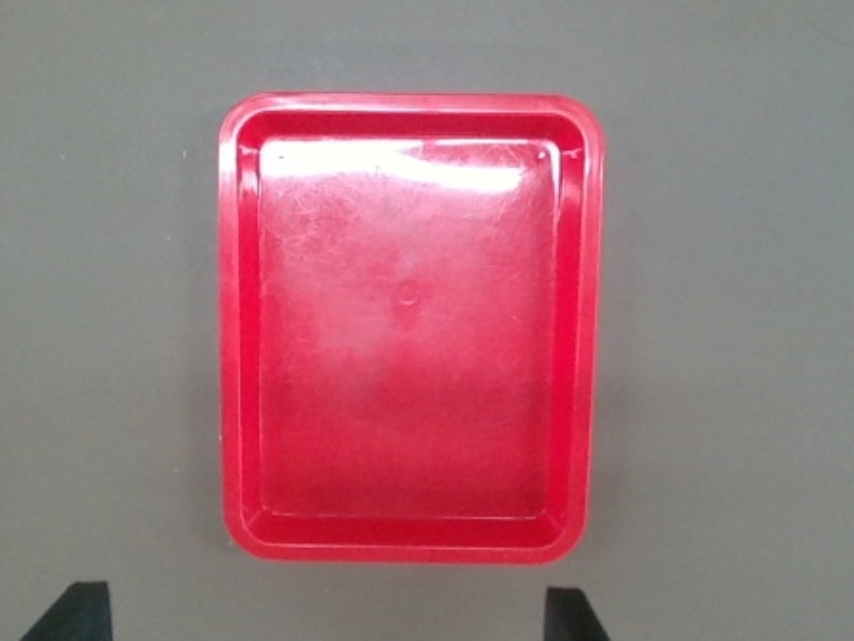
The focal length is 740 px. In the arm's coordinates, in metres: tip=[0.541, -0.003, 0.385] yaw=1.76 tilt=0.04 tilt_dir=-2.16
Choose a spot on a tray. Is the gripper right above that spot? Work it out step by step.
Tray: at (410, 237)
Where the gripper would land: (378, 369)
Error right in the image ≈ 0.025 m
Error up in the image ≈ 0.097 m
Image right, in the arm's axes = (cos(yaw), sin(yaw)) = (cos(1.76), sin(1.76)) = (-0.188, 0.982)
Image up, in the arm's axes = (-sin(yaw), cos(yaw)) = (-0.982, -0.188)
Move = error right · image right + error up · image up = 0.025 · (-0.188, 0.982) + 0.097 · (-0.982, -0.188) = (-0.100, 0.006) m
Goal = tip + move = (0.541, -0.003) + (-0.100, 0.006) = (0.441, 0.003) m
Distance to move = √((-0.100)² + 0.006²) = 0.100 m
Lined up (within 0.02 m)? 0.100 ≥ 0.02, so no
